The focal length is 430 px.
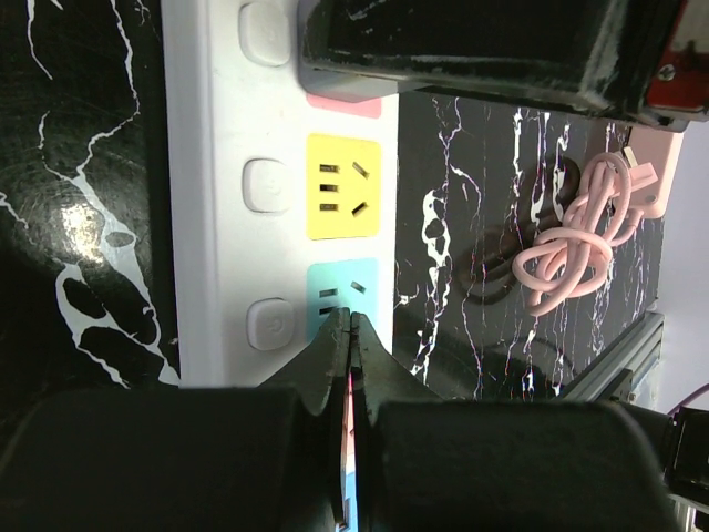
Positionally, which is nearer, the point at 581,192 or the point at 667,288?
the point at 581,192

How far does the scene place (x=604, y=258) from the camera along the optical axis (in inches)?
11.81

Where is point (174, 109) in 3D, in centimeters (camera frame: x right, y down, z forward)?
(-5.2, -4.6, 12.2)

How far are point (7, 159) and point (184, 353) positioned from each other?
2.79 inches

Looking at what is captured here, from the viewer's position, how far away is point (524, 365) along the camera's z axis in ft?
1.125

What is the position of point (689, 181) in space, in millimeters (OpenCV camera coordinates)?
(493, -131, 631)

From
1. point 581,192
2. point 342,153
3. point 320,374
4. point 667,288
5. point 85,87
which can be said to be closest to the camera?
point 320,374

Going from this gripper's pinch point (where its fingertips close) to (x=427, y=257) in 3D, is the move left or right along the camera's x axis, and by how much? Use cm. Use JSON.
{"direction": "right", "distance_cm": 4.1}

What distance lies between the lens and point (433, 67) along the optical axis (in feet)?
0.264

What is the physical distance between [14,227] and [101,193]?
0.89 inches

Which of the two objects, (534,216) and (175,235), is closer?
(175,235)

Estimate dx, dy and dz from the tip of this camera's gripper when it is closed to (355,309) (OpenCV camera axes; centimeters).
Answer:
(0.2, -0.5, 0.9)

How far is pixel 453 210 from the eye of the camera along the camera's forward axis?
24.8 cm

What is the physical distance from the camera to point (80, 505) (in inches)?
1.16

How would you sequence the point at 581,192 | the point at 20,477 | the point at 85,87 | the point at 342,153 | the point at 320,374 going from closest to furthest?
the point at 20,477 < the point at 320,374 < the point at 85,87 < the point at 342,153 < the point at 581,192

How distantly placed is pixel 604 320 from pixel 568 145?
0.228 metres

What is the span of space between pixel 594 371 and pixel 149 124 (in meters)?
0.507

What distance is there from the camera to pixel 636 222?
1.420 feet

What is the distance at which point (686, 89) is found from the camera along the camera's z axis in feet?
0.214

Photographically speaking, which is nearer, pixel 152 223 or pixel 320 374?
pixel 320 374

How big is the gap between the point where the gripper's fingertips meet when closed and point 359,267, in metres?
0.022

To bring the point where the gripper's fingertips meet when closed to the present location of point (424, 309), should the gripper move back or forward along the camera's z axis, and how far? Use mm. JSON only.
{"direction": "forward", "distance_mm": 91}

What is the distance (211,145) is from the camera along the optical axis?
0.114 meters

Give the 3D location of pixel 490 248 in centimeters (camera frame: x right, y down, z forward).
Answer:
(8.8, -1.4, 28.3)

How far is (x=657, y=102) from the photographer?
68 millimetres

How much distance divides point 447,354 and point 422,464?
23.8cm
